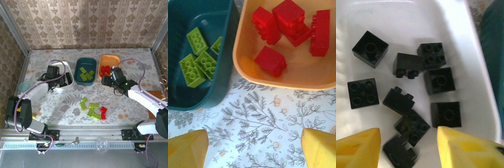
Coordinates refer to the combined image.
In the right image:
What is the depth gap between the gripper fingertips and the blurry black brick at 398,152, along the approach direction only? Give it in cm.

3.3 centimeters.

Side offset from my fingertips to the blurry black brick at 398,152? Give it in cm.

Best guess: 1.1 centimeters left.

